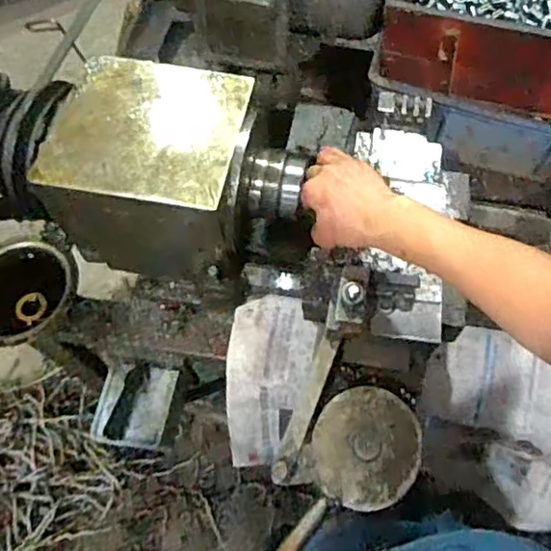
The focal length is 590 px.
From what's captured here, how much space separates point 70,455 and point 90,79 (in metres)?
1.021

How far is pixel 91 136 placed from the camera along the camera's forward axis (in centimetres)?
57.2

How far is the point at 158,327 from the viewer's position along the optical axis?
2.721ft

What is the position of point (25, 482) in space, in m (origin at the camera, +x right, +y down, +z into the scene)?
(-0.491, 0.389, 1.405)

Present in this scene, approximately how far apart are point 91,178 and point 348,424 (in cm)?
32.7

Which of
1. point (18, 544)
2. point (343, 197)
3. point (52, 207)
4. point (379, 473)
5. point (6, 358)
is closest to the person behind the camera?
point (343, 197)

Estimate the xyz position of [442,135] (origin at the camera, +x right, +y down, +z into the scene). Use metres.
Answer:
(0.252, -0.210, 0.841)

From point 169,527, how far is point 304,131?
0.873 m

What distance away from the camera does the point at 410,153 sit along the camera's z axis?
720 millimetres

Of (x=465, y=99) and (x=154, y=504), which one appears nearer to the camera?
(x=465, y=99)

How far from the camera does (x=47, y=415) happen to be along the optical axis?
4.779 ft

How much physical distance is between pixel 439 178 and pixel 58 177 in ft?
1.417

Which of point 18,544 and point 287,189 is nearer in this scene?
point 287,189

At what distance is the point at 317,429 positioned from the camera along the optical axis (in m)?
0.591

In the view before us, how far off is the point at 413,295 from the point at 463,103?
1.093 feet

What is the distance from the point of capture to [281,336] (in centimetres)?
79.1

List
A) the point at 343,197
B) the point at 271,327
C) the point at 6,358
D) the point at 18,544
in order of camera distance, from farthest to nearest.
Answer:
the point at 6,358, the point at 18,544, the point at 271,327, the point at 343,197

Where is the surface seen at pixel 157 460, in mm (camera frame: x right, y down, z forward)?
(-241, 375, 1450)

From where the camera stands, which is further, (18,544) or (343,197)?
(18,544)

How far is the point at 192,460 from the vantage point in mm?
1453

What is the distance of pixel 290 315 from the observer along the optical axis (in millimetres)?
784

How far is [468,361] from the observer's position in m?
0.754

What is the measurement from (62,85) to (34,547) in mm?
1093
